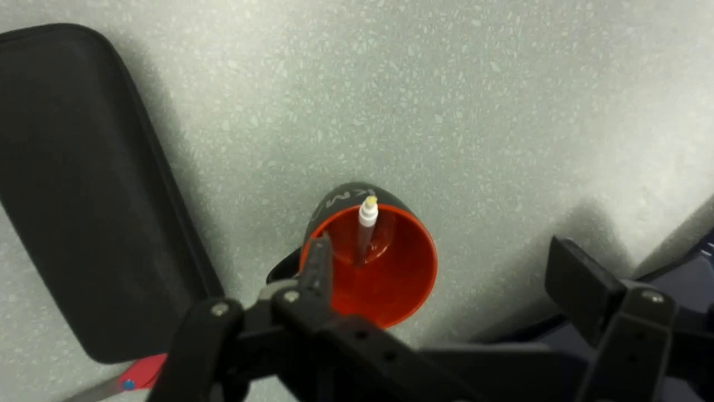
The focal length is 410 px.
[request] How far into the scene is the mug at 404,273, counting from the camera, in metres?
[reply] The depth is 0.302 metres.
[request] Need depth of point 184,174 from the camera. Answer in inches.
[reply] Depth: 12.5 inches.
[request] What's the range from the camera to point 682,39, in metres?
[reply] About 0.323 metres.
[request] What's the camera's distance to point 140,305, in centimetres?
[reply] Close to 28.5 centimetres.
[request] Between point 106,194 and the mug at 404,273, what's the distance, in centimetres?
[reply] It comes to 20.7 centimetres.
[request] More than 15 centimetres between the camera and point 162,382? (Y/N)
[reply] N
